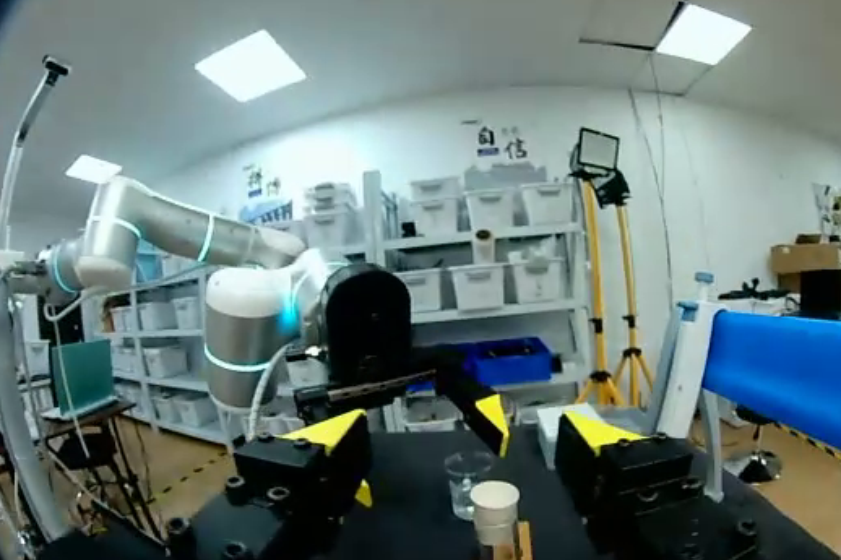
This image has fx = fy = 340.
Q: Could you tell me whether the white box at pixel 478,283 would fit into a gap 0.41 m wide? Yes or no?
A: Yes
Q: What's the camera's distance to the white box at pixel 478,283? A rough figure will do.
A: 1.8 m
